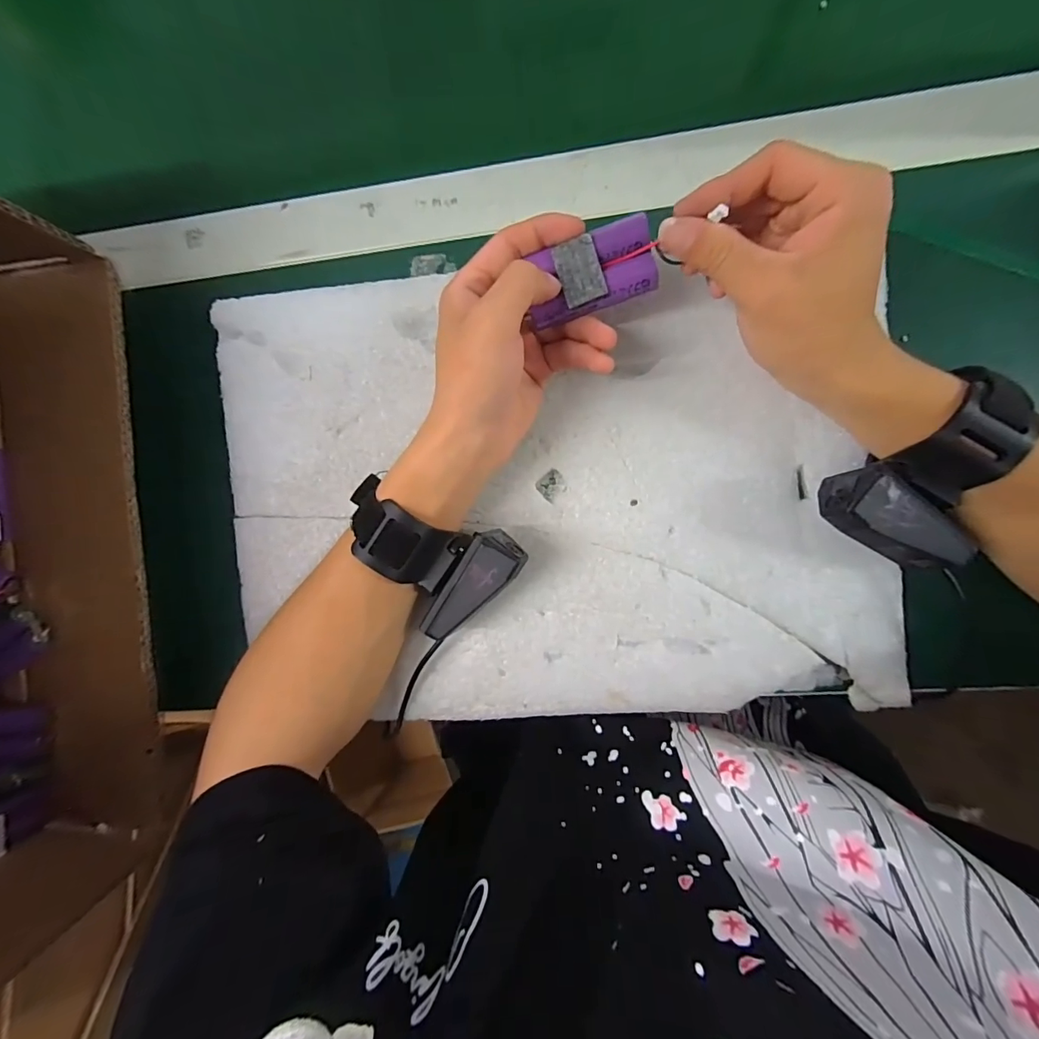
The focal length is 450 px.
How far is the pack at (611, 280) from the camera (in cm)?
23.1
